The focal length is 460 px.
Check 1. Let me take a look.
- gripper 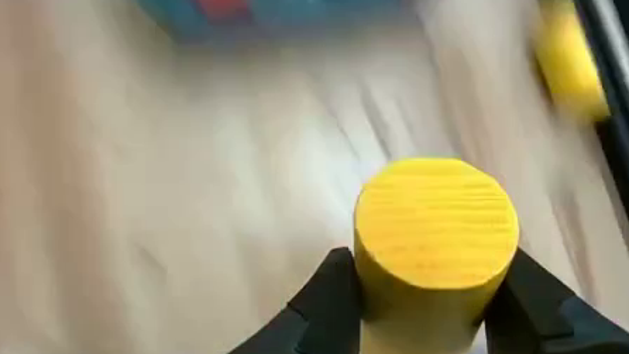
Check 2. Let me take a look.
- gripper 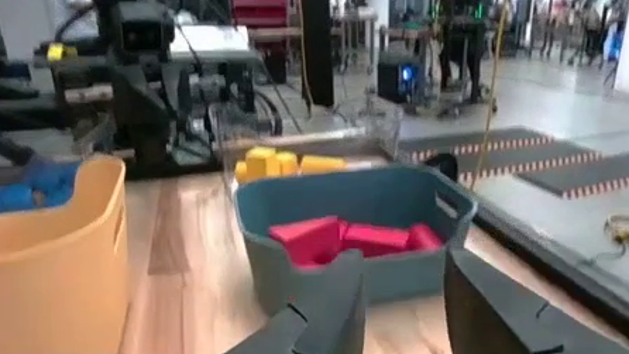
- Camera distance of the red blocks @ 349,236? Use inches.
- Somewhere near 17.2 inches.
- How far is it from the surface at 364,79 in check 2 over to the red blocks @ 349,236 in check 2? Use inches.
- Looks like 203.5 inches.
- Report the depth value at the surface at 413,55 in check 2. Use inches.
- Close to 202.9 inches.
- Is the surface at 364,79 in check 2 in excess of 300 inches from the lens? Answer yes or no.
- no
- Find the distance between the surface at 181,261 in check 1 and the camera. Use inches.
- Maybe 10.7 inches.
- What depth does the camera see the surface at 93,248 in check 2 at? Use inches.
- It's 11.2 inches away.
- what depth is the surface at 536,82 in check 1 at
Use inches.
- Close to 11.8 inches.
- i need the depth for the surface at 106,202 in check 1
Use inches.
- It's about 10.9 inches away.
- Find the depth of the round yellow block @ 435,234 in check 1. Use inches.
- Estimated at 3.1 inches.
